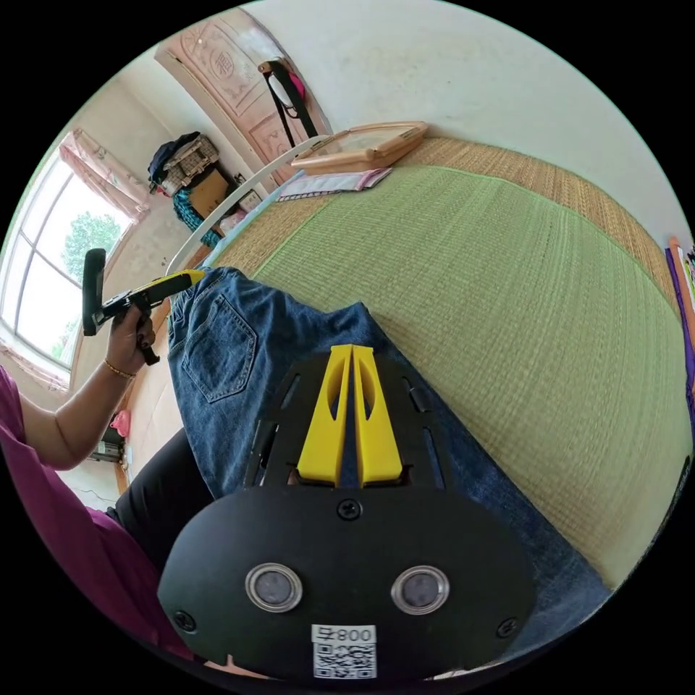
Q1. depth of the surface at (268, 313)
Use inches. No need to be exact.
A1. 12 inches

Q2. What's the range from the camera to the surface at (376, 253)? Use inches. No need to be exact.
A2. 13 inches

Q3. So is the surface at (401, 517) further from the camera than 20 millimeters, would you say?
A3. yes

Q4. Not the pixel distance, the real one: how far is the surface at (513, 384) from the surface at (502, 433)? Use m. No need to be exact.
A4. 0.06 meters

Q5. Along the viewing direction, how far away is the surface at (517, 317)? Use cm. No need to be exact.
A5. 21 centimeters

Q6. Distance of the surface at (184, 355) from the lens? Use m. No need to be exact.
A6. 0.36 meters

